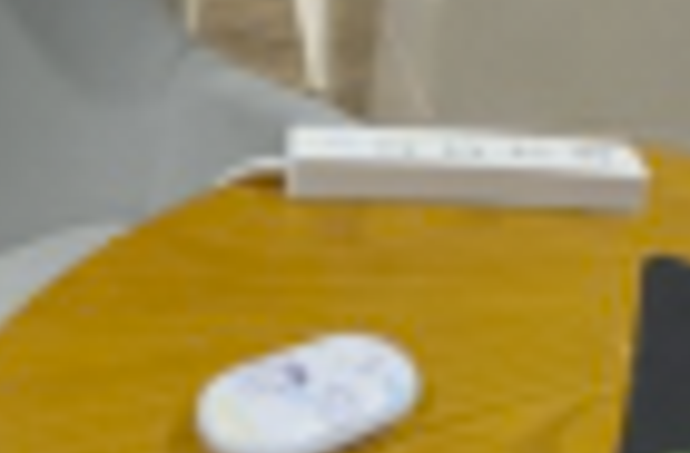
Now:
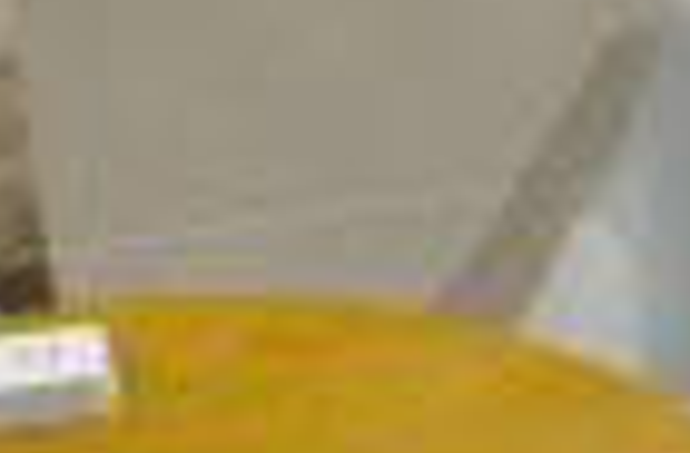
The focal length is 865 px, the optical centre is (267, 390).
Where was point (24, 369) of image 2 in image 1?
[581, 160]
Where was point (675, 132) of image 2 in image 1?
out of view
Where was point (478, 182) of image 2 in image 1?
out of view
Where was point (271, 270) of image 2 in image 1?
hidden
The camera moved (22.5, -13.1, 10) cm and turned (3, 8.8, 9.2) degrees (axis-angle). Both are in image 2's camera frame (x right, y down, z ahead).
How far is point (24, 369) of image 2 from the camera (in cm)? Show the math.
Same point in image 1: (581, 160)
Lens distortion: too large to triangulate
Depth ~ 44.5 cm
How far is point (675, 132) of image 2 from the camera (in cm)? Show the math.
Same point in image 1: out of view, so can't triangulate
Depth ~ 84.0 cm
